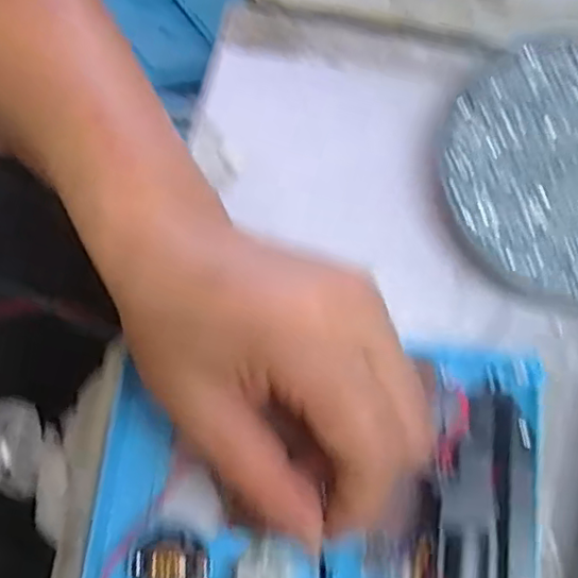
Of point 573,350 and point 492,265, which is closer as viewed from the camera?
point 573,350

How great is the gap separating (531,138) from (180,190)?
6.86 inches

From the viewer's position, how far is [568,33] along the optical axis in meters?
0.321

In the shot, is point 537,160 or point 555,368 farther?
point 537,160

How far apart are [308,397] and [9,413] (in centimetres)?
13.4

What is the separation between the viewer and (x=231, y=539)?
24.1 centimetres

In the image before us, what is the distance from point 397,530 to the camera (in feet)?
0.781

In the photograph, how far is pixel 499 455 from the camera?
22.6 centimetres

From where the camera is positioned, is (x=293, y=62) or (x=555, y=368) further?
(x=293, y=62)

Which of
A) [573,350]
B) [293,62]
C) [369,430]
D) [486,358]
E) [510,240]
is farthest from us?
[293,62]

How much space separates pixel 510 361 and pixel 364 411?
0.306 ft

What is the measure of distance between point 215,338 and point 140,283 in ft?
0.127

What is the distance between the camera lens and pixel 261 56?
35.6cm

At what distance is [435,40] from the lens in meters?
0.346

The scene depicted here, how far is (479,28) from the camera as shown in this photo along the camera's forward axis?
0.339 metres

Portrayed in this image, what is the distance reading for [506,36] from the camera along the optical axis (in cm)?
33.3

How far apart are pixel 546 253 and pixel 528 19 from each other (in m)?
0.123

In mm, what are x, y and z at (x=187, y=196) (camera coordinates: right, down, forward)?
(-36, -33, 243)

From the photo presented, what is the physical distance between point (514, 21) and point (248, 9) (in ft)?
0.453

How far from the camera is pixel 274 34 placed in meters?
0.360

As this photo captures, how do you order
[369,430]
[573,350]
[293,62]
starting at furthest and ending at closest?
1. [293,62]
2. [573,350]
3. [369,430]

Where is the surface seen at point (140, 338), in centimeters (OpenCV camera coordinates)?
(-4.9, 1.7, 22.0)

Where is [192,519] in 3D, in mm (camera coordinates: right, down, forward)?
(-37, 88, 246)
